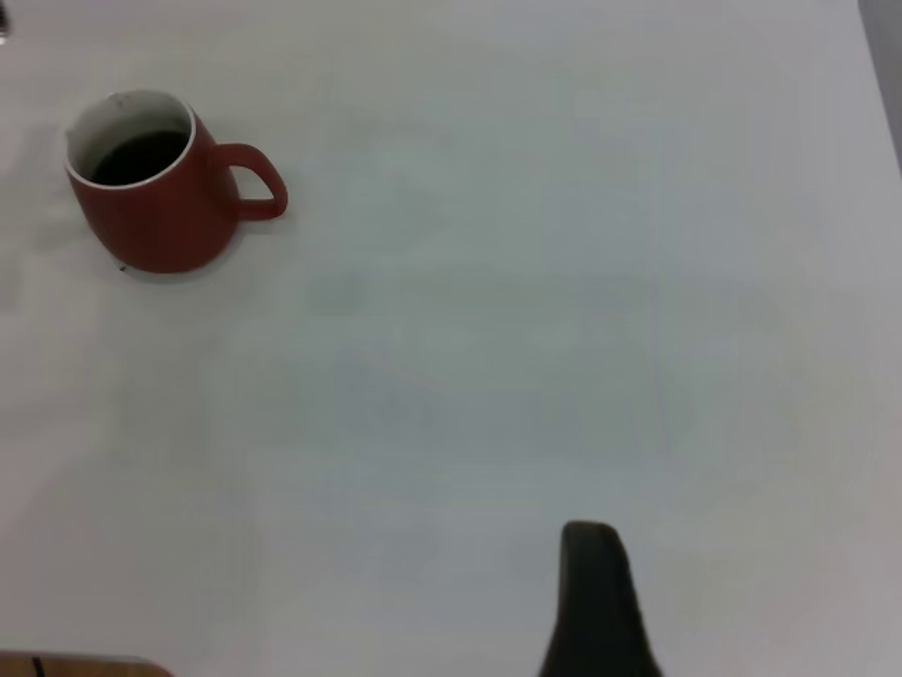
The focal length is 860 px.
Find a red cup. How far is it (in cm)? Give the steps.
Position in the image: (152, 198)
Opposite edges: (88, 224), (215, 142)
Span in pixels = √((215 − 88)² + (224 − 142)²) = 151 px
True span ≈ 9.4 cm
Depth = focal length × true span ÷ span in pixels = 860 × 9.4 ÷ 151 = 53.5 cm
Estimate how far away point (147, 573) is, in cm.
46.9
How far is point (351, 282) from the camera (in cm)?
56.0
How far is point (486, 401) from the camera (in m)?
0.516
